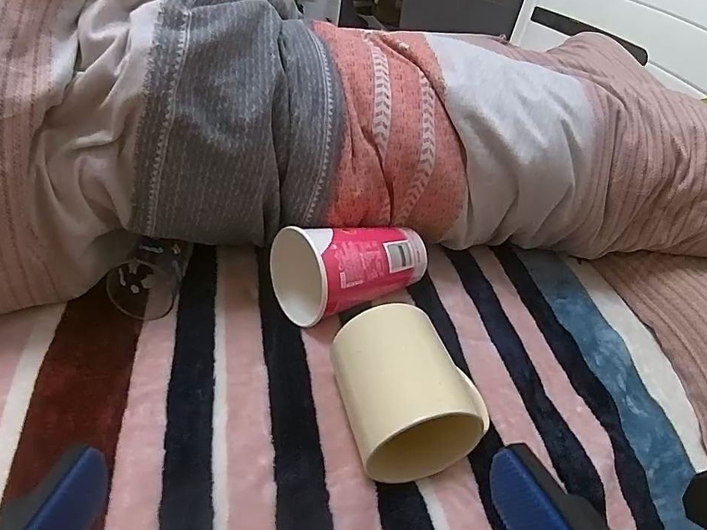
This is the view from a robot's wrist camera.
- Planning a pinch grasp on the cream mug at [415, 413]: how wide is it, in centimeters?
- The cream mug at [415, 413]: about 7.8 cm.
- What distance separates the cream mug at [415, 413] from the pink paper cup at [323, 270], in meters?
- Around 0.134 m, point to point.
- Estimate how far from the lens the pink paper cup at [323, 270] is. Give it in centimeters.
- Maybe 34.0 cm.
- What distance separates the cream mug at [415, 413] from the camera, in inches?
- I'd estimate 9.9 in.
